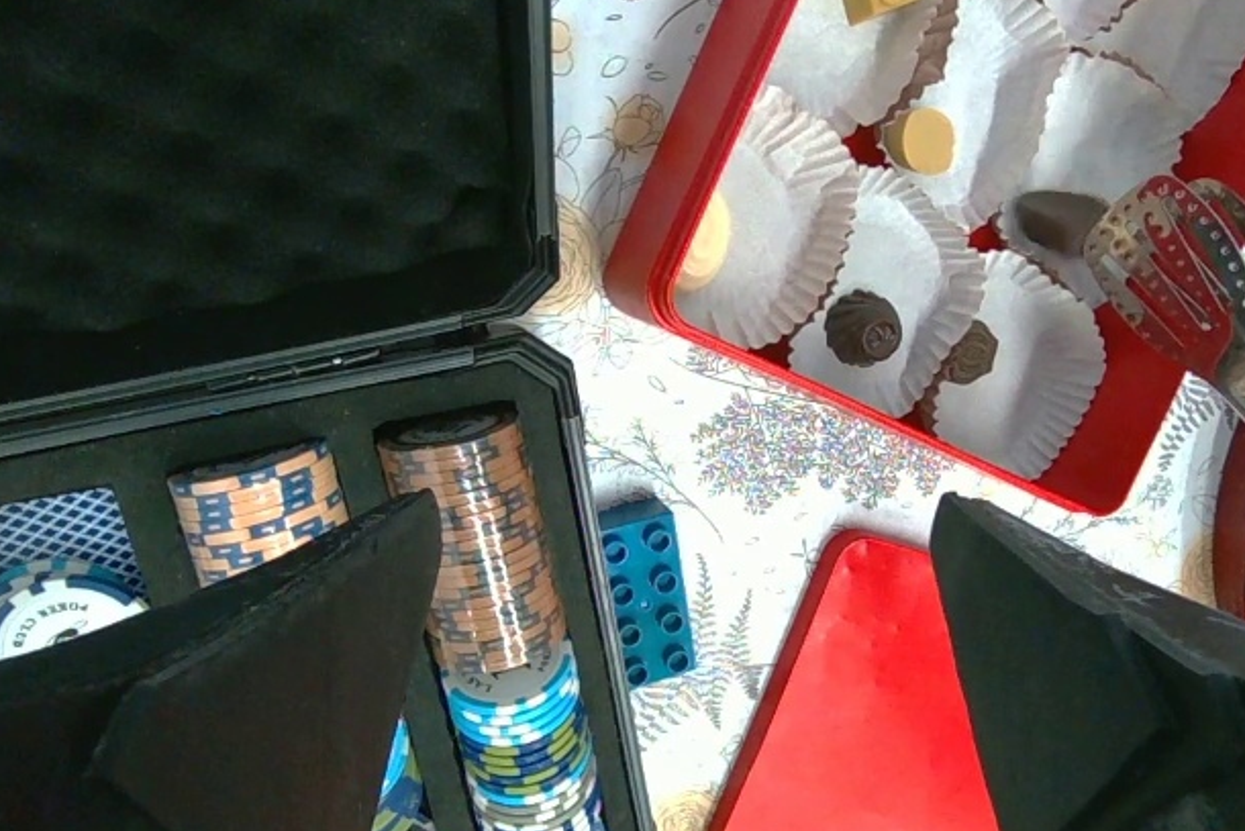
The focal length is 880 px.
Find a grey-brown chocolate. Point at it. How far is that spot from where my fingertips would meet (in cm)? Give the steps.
Where the fingertips would meet: pixel (687, 518), depth: about 14.9 cm
Grey-brown chocolate: pixel (860, 325), depth: about 32.9 cm
Ahead = object depth - fingertip depth = 32.9 - 14.9 = 18.0 cm
Right of the fingertips: about 6.2 cm
Down from the fingertips: about -4.9 cm
Distance = sqrt(ahead^2 + right^2 + down^2) = sqrt(18.0^2 + 6.2^2 + (-4.9)^2) = 19.7 cm
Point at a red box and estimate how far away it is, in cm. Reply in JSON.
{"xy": [1137, 388], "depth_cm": 33.7}
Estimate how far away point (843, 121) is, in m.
0.31
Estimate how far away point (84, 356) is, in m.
0.21
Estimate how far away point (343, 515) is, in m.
0.23
